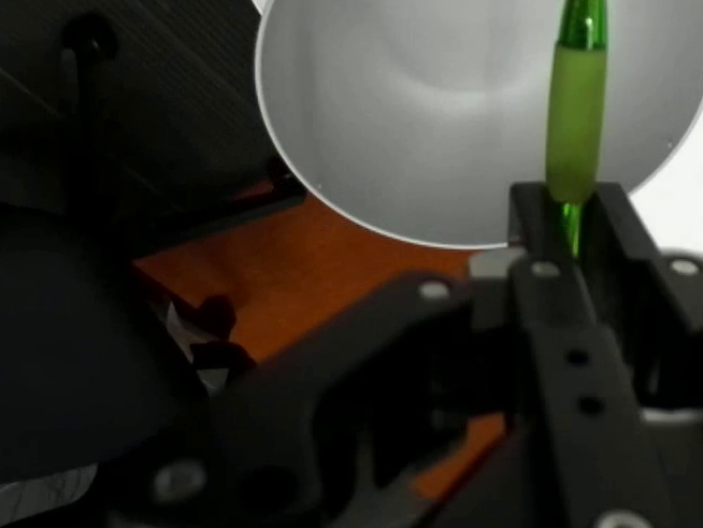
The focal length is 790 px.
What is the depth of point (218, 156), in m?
1.346
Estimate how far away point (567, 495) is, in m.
0.072
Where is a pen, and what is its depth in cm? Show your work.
Location: (578, 115)
Endpoints: (548, 102), (604, 106)
Apparent size = √((604 - 548)² + (106 - 102)²) = 56 px
True size ≈ 1.1 cm
Distance from the camera = focal length × true size / apparent size = 790 × 1.1 / 56 = 15.5 cm
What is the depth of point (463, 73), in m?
0.356
